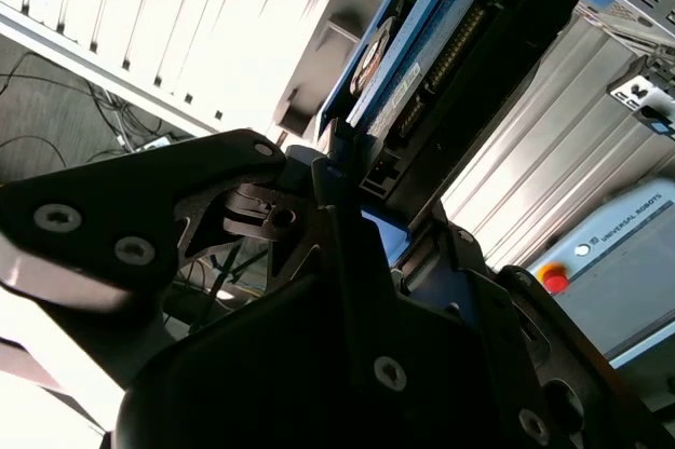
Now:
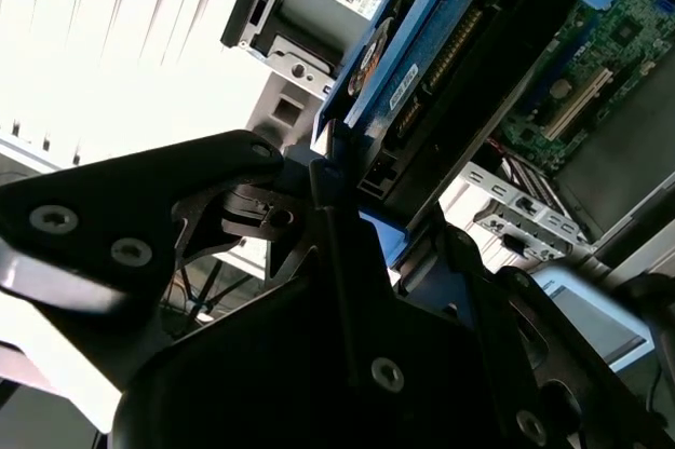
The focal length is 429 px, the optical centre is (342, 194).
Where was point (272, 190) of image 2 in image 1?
on the gripper
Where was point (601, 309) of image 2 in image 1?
out of view
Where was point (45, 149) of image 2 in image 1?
[92, 51]
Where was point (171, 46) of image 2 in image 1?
out of view
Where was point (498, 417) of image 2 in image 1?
on the gripper
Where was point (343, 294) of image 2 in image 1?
on the gripper
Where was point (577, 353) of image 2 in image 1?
on the gripper
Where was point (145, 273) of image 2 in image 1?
on the gripper
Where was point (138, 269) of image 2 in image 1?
on the gripper
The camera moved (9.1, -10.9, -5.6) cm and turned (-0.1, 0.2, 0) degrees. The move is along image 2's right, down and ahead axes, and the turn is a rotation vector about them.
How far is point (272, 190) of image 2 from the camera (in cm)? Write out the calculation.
Same point in image 1: it moves with the camera, so can't triangulate
Depth by eye ≈ 10.6 cm
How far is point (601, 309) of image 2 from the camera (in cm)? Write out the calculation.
Same point in image 1: out of view, so can't triangulate
Depth by eye ≈ 55.4 cm
